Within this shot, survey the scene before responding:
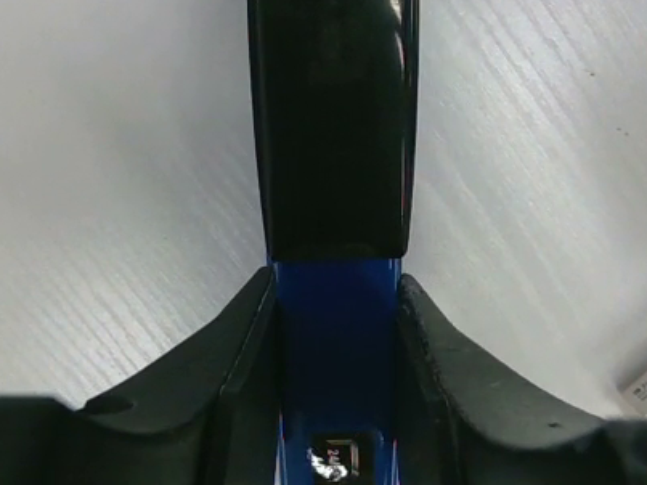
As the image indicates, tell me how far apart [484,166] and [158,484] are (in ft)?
0.411

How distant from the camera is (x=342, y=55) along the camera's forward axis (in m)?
0.103

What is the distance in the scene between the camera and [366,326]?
121 mm

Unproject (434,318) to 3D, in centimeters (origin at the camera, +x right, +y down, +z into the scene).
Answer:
(2.0, 1.3, 11.2)

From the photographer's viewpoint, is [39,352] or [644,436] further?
[39,352]

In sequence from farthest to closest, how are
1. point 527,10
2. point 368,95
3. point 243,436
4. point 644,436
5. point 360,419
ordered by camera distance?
1. point 527,10
2. point 360,419
3. point 368,95
4. point 243,436
5. point 644,436

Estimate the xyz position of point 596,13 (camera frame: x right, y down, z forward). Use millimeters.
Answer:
(67, -56, 150)

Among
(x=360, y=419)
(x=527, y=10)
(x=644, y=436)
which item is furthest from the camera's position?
(x=527, y=10)

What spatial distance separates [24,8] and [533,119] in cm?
12.8

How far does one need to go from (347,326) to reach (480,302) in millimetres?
59

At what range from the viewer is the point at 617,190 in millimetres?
160

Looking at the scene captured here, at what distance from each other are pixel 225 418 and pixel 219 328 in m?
0.036

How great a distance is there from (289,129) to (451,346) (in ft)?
0.148

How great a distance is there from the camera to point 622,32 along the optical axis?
0.151m

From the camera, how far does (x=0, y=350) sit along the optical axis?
0.168 metres

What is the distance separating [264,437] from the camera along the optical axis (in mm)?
98

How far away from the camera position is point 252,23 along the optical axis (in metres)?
0.103

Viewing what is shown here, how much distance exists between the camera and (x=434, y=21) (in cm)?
15.0

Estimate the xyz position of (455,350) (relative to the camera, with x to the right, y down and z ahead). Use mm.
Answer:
(20, 17, 97)

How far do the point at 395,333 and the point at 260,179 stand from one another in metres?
0.038

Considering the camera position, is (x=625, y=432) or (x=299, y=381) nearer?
(x=625, y=432)

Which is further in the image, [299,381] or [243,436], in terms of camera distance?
[299,381]

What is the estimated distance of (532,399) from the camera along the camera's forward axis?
0.255ft
